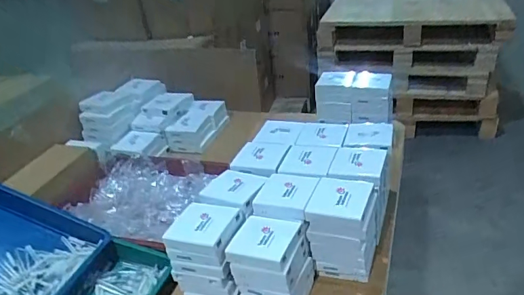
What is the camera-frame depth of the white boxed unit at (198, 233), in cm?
62.1
